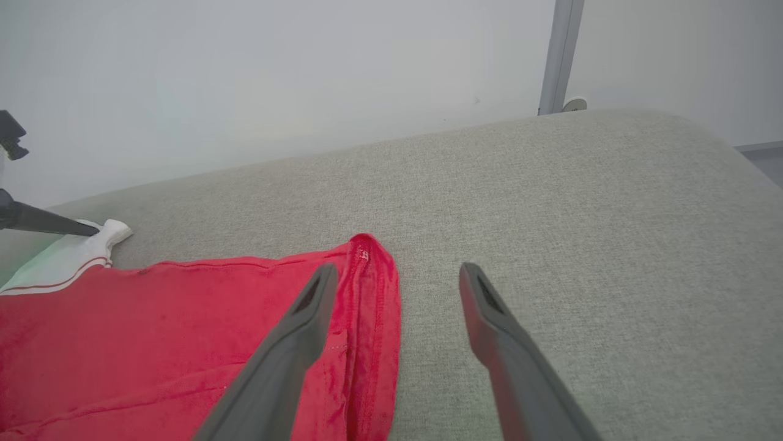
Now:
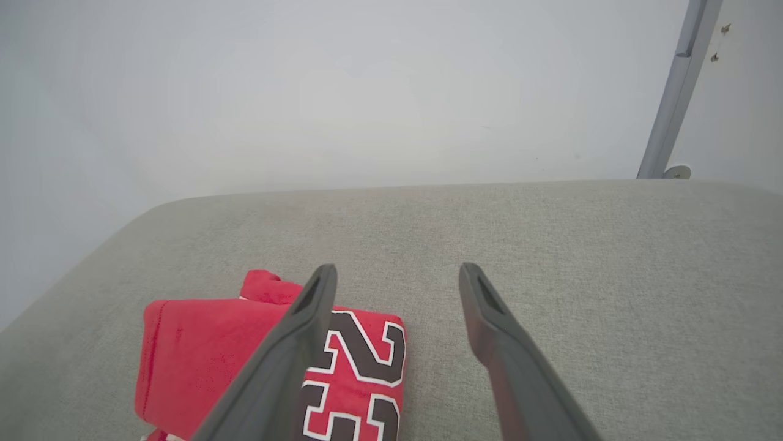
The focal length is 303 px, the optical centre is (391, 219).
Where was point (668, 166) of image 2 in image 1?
[566, 101]
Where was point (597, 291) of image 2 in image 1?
[508, 252]
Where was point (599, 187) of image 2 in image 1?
[500, 129]
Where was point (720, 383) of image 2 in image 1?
[654, 341]
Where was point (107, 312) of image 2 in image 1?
out of view
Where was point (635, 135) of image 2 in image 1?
[532, 70]
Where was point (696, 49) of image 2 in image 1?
out of view
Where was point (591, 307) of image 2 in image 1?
[503, 274]
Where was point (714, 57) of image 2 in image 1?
out of view
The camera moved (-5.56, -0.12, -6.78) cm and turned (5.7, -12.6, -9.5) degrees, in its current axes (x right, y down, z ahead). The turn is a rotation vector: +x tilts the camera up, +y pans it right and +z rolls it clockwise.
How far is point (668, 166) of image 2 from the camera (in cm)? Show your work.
Match in image 1: (566, 101)
Lens distortion: too large to triangulate
Depth by eye ≈ 55.3 cm
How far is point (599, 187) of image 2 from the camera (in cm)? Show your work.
Match in image 1: (500, 129)
Lens distortion: small
With the camera's turn undone = (500, 129) rotated by (-5.7, 12.6, 9.5) degrees = (592, 179)
Shift in y = 179 - 187 = -8 px, too small to triangulate
Depth by eye ≈ 38.6 cm
